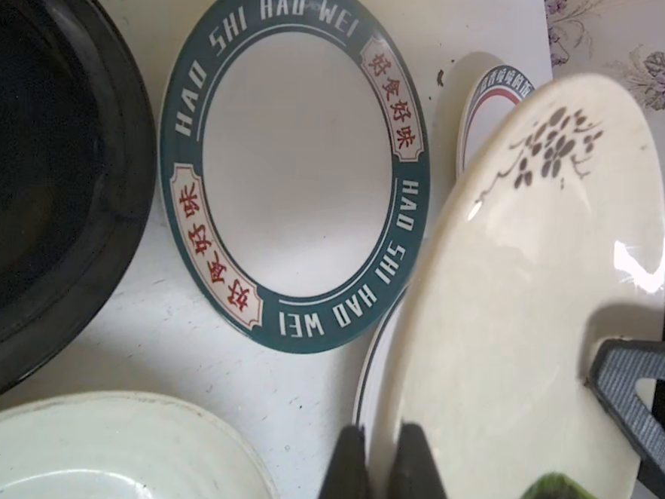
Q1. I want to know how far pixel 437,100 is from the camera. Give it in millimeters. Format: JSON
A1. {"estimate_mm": 361}

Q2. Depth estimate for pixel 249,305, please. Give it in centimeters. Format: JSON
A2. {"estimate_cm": 24.4}

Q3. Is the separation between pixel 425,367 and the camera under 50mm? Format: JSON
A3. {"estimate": false}

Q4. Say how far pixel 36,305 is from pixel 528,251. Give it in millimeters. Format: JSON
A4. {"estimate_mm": 158}

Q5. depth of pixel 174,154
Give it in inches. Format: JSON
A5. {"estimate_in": 8.3}

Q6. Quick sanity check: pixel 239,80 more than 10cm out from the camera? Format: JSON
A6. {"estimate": true}

